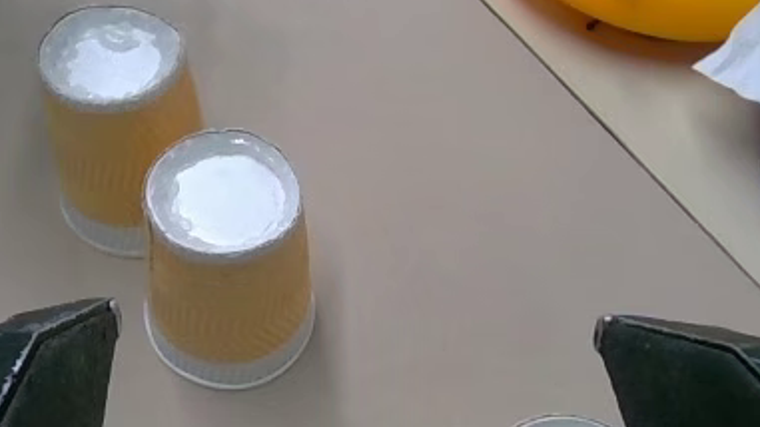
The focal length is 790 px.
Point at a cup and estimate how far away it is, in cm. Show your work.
Pixel: (118, 82)
Endpoints: (52, 141), (200, 117)
Apparent span = √((200 - 52)² + (141 - 117)²) = 150 px
Actual span ≈ 5.7 cm
Distance = focal length × actual span / apparent span = 790 × 5.7 / 150 = 30.0 cm
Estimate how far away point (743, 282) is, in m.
0.36
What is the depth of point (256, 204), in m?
0.26
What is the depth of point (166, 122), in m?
0.30
